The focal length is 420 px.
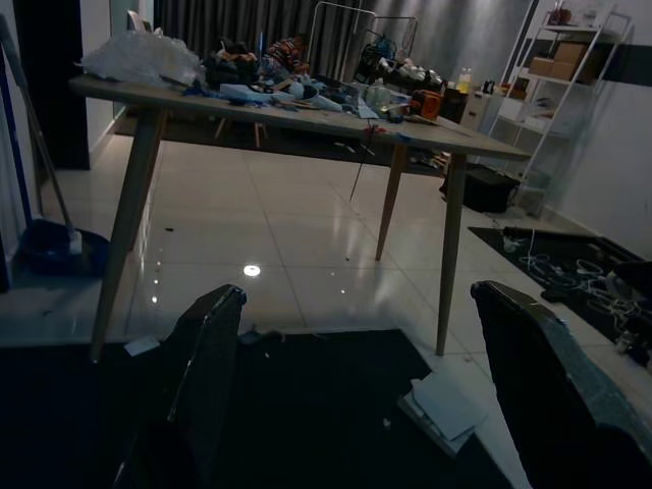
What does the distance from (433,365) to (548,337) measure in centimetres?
141.2

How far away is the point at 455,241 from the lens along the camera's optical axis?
4.361ft

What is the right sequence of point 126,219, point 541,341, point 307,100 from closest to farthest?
point 541,341 → point 126,219 → point 307,100

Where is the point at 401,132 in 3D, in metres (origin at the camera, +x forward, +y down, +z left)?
(1.056, -0.275, -0.179)

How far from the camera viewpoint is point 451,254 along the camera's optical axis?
4.378ft

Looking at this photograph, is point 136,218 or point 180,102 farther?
point 136,218

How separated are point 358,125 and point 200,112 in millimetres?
375

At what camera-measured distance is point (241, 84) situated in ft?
3.74

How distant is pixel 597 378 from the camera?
70 mm

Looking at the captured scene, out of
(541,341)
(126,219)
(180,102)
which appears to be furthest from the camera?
(126,219)

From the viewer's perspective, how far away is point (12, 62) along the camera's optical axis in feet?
3.98

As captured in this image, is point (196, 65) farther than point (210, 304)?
Yes

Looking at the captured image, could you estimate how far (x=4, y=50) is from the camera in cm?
118.9

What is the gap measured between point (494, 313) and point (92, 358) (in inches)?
51.12

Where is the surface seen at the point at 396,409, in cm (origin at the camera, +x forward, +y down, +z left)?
(119.4, 48.3, -18.9)

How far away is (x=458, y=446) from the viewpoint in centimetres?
109.7

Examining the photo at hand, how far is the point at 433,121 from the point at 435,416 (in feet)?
2.99

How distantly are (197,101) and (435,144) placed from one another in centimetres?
57.7

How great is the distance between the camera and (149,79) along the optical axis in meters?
0.92

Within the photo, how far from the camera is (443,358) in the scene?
1.44 m

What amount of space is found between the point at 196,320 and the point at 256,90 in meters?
1.09

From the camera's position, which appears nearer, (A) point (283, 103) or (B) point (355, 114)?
(A) point (283, 103)

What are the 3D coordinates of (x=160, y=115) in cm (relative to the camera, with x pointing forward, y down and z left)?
(96.7, -29.4, 39.8)
